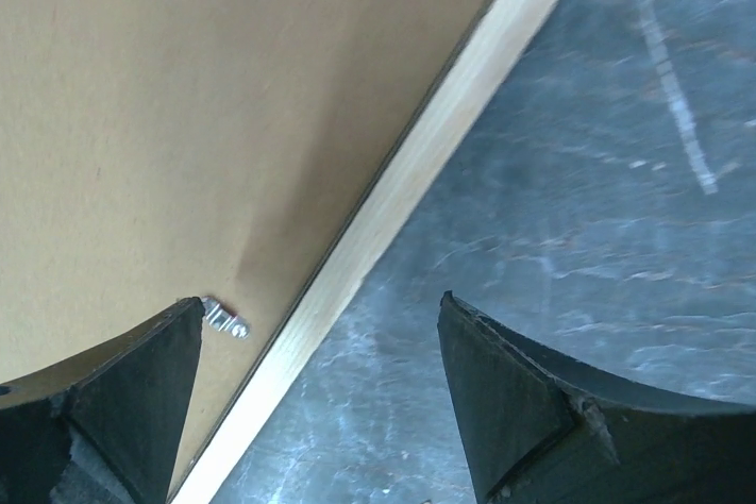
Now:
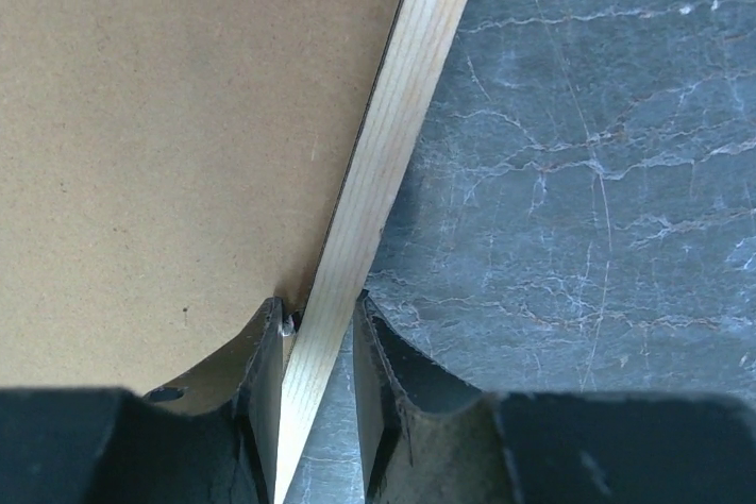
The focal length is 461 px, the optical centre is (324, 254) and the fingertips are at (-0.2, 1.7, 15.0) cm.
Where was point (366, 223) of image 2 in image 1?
[353, 269]
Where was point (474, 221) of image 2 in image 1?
[440, 283]
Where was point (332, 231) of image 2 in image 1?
[324, 268]
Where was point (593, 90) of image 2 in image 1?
[557, 205]
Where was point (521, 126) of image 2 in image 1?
[495, 217]
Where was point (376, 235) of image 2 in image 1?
[359, 280]
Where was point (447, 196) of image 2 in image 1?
[423, 257]
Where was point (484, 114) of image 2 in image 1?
[468, 201]
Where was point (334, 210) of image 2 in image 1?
[330, 250]
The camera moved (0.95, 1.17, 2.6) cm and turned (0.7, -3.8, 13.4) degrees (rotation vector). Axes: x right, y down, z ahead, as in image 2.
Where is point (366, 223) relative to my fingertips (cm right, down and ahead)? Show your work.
Same point in image 1: (353, 269)
Lens distortion: small
Corrected for the turn = (353, 269) rotated by (-0.7, 3.8, -13.4) degrees = (387, 264)
Parallax in y = 264 - 223 = 41 px
Pixels from centre = 264 - 254 = 10 px
Depth = (focal length · move down - pixels from centre · move ahead) / parallax = (461 · 1.17 - 10 · 2.6) / 41 = (539.37 - 26) / 41 = 513.37 / 41 = 12.5 cm
Right of the camera = (x - centre x) · depth / focal length = (366 - 324) · 12.5 / 461 = 1.1 cm
Down from the camera = (y - centre y) · depth / focal length = (223 - 254) · 12.5 / 461 = -0.8 cm
From the fingertips = (right, down, depth) - fingertips = (1.1, -0.8, 12.5) - (-0.2, 1.7, 15.0) = (1.3, -2.5, -2.5) cm
Between the fingers? no
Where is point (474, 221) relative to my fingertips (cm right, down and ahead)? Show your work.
Same point in image 1: (440, 283)
Lens distortion: small
Corrected for the turn = (440, 283) rotated by (-0.7, 3.8, -13.4) degrees = (477, 257)
Parallax in y = 257 - 221 = 36 px
Pixels from centre = 257 - 254 = 3 px
Depth = (focal length · move down - pixels from centre · move ahead) / parallax = (461 · 1.17 - 3 · 2.6) / 36 = (539.37 - 7.8) / 36 = 531.57 / 36 = 14.8 cm
Right of the camera = (x - centre x) · depth / focal length = (474 - 324) · 14.8 / 461 = 4.8 cm
Down from the camera = (y - centre y) · depth / focal length = (221 - 254) · 14.8 / 461 = -1.1 cm
From the fingertips = (right, down, depth) - fingertips = (4.8, -1.1, 14.8) - (-0.2, 1.7, 15.0) = (5.0, -2.8, -0.2) cm
Between the fingers? no
